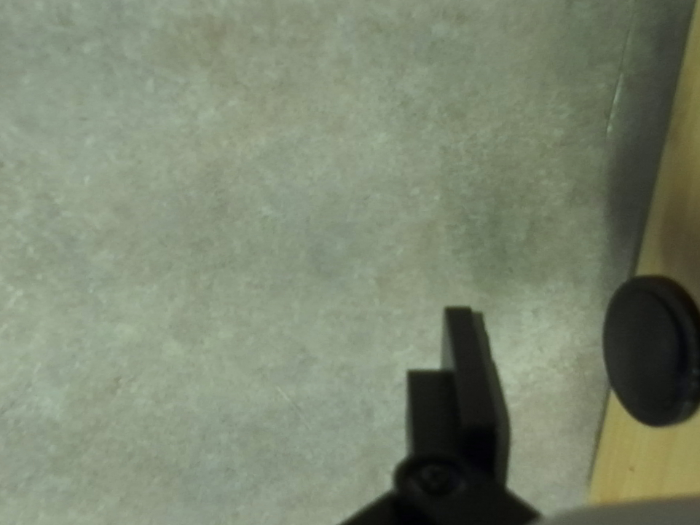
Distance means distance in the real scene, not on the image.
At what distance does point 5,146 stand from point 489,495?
0.112 metres

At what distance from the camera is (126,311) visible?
171 mm

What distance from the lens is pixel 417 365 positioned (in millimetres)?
198

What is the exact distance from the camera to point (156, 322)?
0.572ft

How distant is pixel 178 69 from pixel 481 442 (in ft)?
0.308

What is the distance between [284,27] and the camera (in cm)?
15.8

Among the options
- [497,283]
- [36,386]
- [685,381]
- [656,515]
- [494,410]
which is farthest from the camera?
[497,283]

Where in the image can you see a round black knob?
(655, 350)

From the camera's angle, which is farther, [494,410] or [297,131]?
[297,131]

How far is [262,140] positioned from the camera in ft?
0.542

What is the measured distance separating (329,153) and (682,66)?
0.083 meters

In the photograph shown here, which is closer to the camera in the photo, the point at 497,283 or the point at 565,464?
the point at 497,283

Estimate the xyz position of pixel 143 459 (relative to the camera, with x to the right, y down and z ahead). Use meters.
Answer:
(-0.050, 0.048, 0.186)

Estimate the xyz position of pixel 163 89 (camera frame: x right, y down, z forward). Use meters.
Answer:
(-0.036, -0.034, 0.157)

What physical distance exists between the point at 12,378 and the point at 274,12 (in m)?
0.095

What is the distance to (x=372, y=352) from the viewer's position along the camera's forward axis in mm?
193

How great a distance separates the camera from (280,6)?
0.156 meters

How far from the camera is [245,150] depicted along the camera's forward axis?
0.165m
